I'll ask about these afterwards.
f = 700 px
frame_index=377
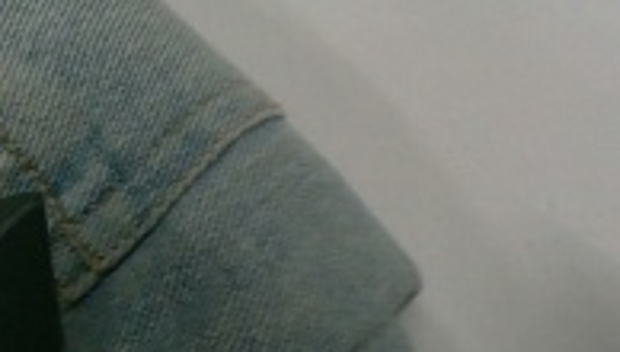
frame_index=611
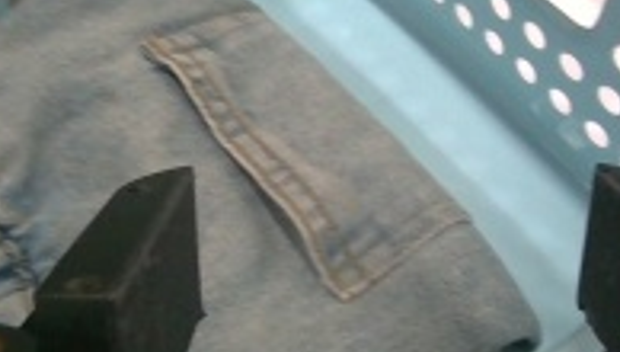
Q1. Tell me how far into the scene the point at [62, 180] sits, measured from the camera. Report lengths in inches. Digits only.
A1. 7

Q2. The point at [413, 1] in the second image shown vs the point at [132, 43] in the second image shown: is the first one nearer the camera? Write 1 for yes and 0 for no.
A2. 0

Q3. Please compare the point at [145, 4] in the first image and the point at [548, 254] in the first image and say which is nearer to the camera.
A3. point at [145, 4] in the first image

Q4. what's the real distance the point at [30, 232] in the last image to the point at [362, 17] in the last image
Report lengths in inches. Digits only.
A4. 6

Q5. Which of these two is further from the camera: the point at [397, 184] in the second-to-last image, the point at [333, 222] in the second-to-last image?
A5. point at [397, 184] in the second-to-last image

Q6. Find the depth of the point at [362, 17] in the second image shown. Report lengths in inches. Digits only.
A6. 10

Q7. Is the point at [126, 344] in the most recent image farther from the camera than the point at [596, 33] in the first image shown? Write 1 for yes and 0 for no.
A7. 0

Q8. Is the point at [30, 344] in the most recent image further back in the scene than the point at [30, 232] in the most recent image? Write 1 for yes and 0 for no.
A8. 0

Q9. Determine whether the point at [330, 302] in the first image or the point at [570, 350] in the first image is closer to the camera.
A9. point at [330, 302] in the first image

